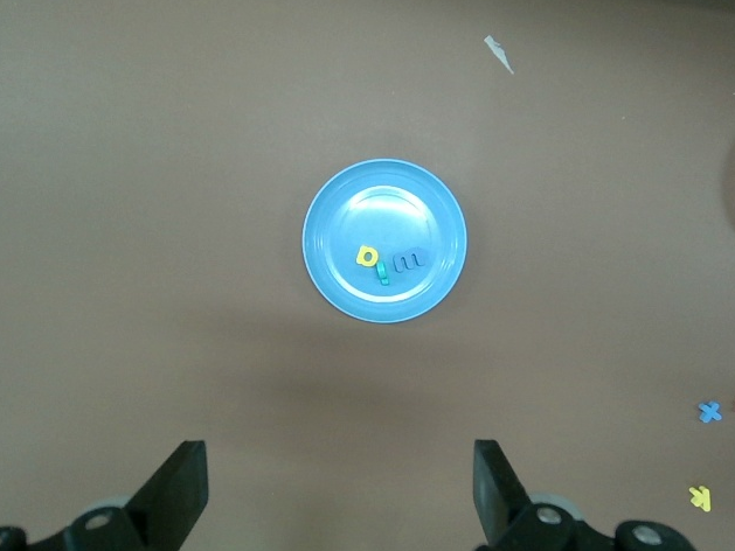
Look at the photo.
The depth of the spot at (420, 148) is 556 mm.
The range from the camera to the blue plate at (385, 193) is 558 mm.
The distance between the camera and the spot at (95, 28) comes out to 542 mm.
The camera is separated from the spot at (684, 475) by 600 mm.
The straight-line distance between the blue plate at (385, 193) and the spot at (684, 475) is 551 mm.
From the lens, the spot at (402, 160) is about 547 mm away.
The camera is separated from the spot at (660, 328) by 579 mm.
